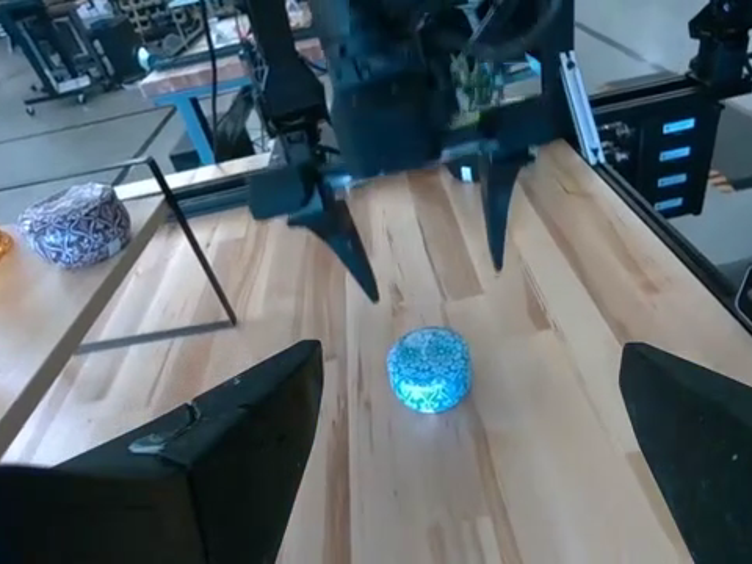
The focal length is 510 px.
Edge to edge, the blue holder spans 0.061 metres.
